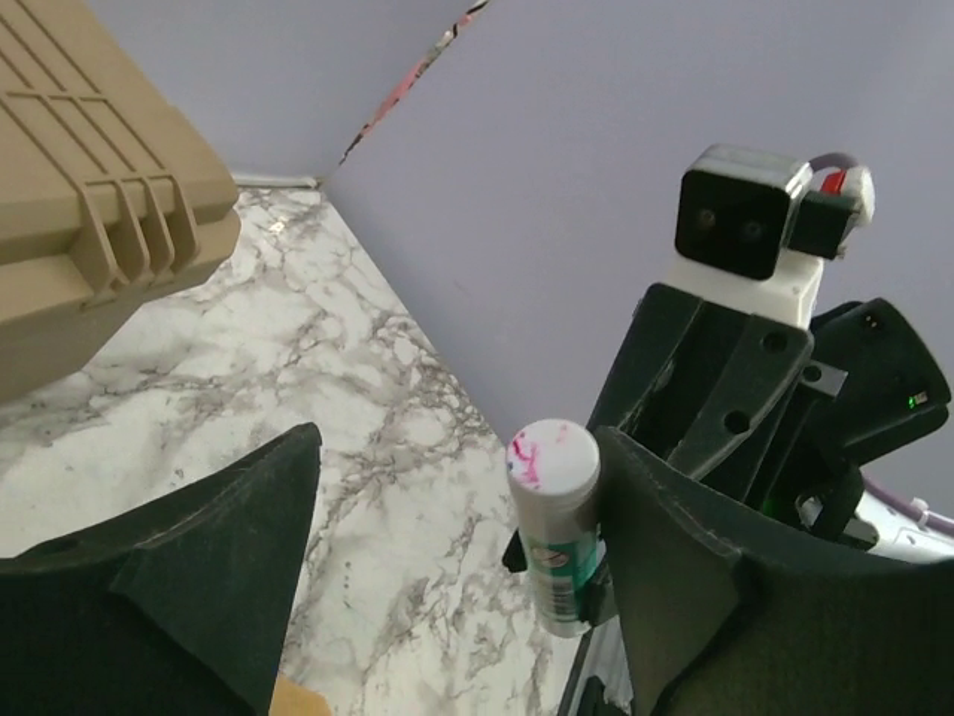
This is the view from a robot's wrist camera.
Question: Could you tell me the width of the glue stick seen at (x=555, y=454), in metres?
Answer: 0.018 metres

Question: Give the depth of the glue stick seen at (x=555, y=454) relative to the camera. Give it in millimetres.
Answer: 125 millimetres

